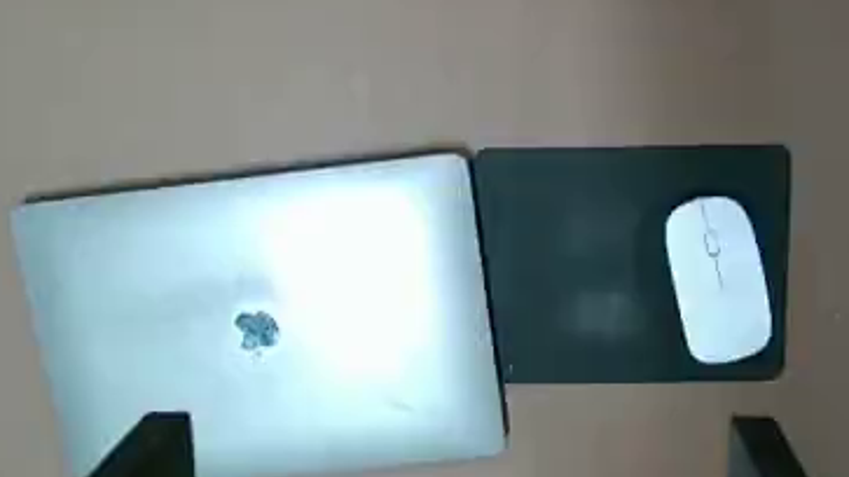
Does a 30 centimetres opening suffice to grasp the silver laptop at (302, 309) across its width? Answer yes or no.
yes
